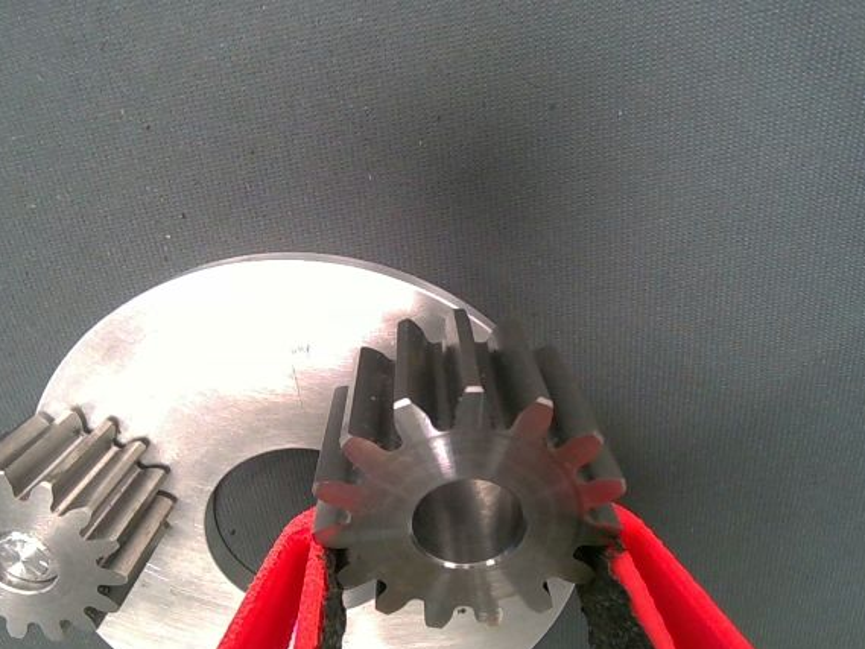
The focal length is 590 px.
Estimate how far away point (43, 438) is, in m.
0.12
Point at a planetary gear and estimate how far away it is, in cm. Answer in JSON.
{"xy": [467, 470], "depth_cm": 7.5}
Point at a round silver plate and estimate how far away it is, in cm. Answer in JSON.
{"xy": [221, 365], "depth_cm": 12.5}
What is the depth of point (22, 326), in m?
0.13
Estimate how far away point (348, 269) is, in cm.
11.8
